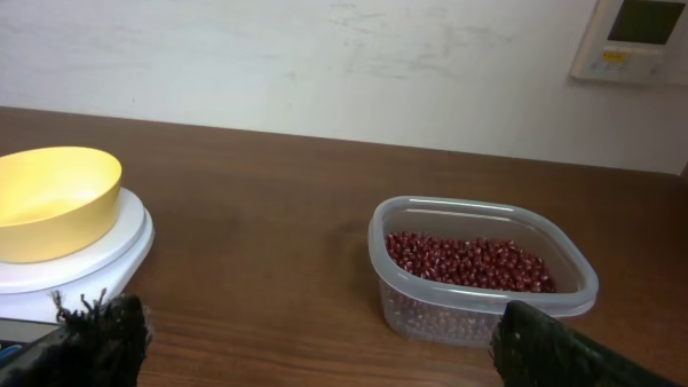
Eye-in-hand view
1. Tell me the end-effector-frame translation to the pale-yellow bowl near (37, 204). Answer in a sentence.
The gripper should go 26.2 centimeters to the left, 8.7 centimeters down and 21.9 centimeters forward.
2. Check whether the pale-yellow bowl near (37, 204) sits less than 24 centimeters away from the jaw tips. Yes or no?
no
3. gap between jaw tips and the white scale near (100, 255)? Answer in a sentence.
It measures 26.8 centimeters.
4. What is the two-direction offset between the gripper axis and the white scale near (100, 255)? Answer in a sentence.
The in-plane displacement from the gripper axis to the white scale near (100, 255) amounts to 18.0 centimeters to the left and 10.5 centimeters down.
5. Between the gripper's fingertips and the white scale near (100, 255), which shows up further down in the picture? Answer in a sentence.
In the picture, the gripper's fingertips appear further down.
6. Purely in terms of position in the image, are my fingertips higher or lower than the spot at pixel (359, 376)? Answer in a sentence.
The fingertips are higher in the image.
